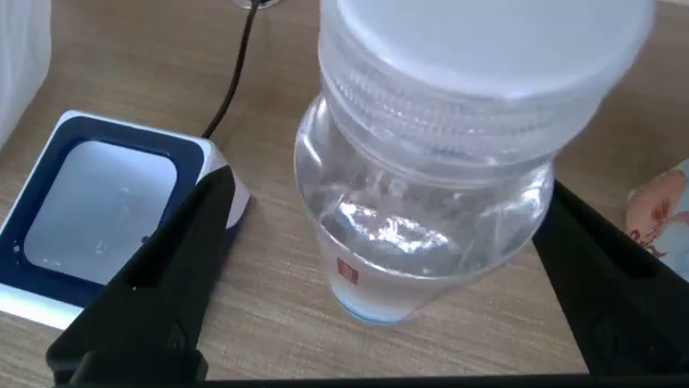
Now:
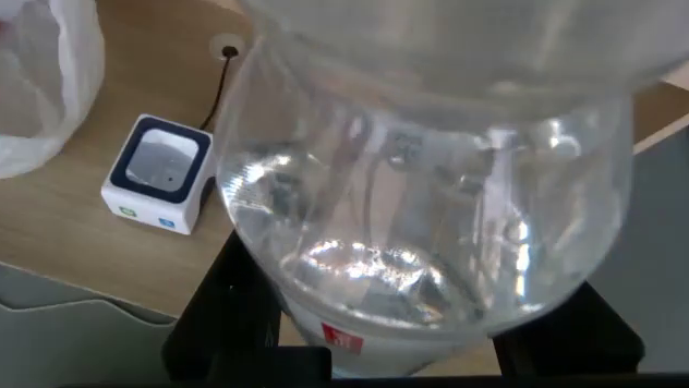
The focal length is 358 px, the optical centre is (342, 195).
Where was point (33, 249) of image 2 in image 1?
out of view
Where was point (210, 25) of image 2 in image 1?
out of view
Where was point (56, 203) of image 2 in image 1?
out of view
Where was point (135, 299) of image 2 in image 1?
out of view
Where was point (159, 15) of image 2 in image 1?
out of view
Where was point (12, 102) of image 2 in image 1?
out of view
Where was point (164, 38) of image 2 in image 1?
out of view
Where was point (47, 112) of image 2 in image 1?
out of view
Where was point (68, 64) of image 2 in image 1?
out of view
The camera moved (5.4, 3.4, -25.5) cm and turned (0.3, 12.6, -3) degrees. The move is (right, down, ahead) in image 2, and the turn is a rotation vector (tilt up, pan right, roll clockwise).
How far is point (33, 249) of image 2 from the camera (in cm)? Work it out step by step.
Match in image 1: out of view, so can't triangulate
Depth by eye ~ 40.5 cm
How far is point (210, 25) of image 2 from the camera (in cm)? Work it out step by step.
Match in image 1: out of view, so can't triangulate
Depth by eye ~ 61.6 cm
